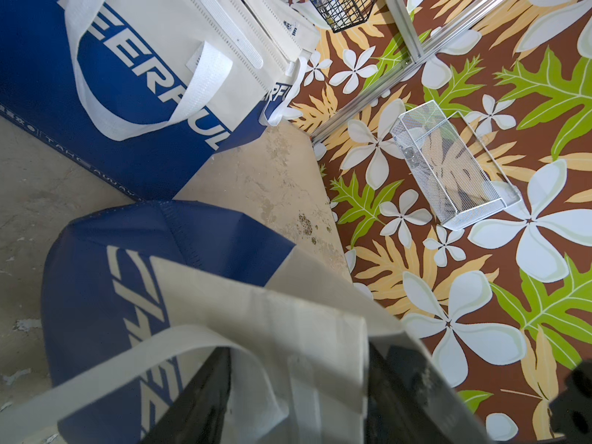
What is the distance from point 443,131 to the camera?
66.0cm

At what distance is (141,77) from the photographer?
23.1 cm

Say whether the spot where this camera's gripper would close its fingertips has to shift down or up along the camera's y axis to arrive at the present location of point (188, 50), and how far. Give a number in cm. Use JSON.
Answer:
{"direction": "up", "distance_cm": 18.9}

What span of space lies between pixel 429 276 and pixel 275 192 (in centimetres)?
44.3

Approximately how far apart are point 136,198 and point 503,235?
71.1 cm

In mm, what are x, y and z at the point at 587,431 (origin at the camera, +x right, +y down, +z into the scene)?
(118, 79, 101)

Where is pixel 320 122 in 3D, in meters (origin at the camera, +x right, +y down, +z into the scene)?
(0.087, -0.333, 0.885)

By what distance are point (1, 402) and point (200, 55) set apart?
317 mm

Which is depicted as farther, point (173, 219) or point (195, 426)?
point (173, 219)

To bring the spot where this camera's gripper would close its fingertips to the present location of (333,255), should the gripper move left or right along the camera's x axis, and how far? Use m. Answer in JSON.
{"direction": "right", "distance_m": 0.103}

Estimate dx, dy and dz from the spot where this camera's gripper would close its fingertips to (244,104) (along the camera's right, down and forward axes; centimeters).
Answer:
(-4.9, -15.4, 14.0)

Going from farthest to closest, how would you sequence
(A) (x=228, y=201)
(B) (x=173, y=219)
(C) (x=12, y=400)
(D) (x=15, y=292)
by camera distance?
1. (A) (x=228, y=201)
2. (D) (x=15, y=292)
3. (C) (x=12, y=400)
4. (B) (x=173, y=219)

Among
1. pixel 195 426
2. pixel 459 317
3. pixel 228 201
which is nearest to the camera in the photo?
pixel 195 426

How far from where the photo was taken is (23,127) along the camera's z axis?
278 mm

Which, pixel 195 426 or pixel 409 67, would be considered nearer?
pixel 195 426

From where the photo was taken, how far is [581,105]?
0.49 metres

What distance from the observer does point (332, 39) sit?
2.043 ft

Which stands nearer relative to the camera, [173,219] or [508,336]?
[173,219]

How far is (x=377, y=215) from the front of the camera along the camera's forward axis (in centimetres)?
75.9

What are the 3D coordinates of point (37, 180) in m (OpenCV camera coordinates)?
(-0.286, -0.044, 0.277)

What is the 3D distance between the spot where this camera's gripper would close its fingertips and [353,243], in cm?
73.5

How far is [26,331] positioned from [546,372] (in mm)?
798

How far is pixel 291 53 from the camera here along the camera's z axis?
0.23 m

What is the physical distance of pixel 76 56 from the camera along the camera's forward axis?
0.648 feet

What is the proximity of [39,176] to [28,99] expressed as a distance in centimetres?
7.5

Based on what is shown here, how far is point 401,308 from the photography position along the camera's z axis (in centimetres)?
68.5

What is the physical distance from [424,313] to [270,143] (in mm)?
578
